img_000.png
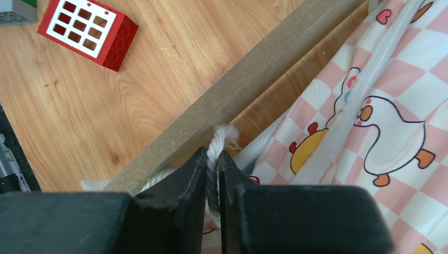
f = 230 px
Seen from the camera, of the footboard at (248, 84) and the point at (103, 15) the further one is the point at (103, 15).
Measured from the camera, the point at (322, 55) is 253 mm away.
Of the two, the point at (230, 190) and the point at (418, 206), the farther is the point at (418, 206).
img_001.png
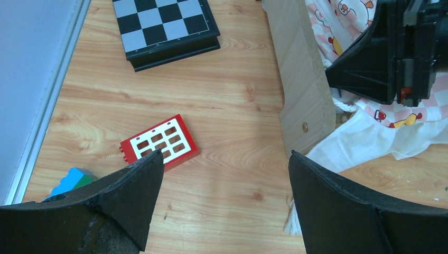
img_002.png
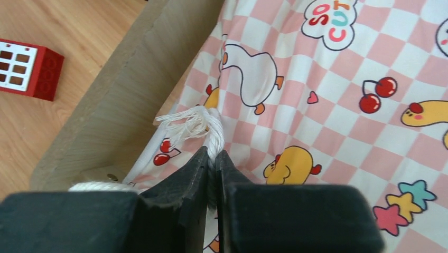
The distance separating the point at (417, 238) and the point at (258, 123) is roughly 101 mm.
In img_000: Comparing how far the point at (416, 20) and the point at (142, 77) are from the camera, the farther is the point at (142, 77).
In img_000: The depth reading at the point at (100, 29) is 253 mm.
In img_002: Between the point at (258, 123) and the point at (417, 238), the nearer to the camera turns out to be the point at (417, 238).
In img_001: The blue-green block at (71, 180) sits 312 mm from the camera.
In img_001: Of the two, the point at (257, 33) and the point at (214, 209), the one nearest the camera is the point at (214, 209).
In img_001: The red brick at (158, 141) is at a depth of 330 mm.
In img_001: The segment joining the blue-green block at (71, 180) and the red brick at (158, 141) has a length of 128 mm.
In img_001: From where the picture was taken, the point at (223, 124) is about 375 mm away.
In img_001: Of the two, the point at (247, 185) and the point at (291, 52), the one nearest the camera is the point at (291, 52).
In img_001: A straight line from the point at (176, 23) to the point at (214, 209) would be 308 mm long.
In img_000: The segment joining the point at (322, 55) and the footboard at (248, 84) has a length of 178 mm.
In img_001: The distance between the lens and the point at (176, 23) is 385 mm.
